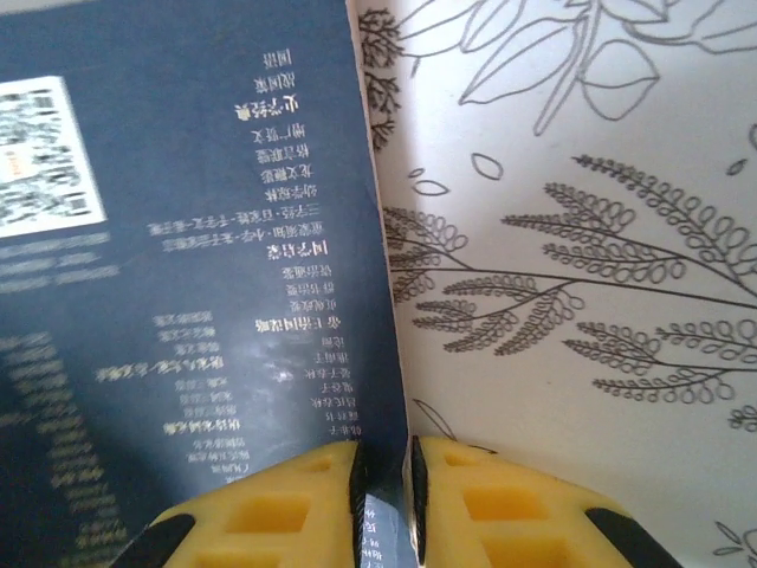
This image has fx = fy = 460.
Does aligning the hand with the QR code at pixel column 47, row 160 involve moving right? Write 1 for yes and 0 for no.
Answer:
0
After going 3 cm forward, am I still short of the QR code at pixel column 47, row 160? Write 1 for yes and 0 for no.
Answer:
0
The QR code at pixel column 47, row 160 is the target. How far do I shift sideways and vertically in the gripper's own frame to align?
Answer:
left by 6.1 cm / up by 5.7 cm
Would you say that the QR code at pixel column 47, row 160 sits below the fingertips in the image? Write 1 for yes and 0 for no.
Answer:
0
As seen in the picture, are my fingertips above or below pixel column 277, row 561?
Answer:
above
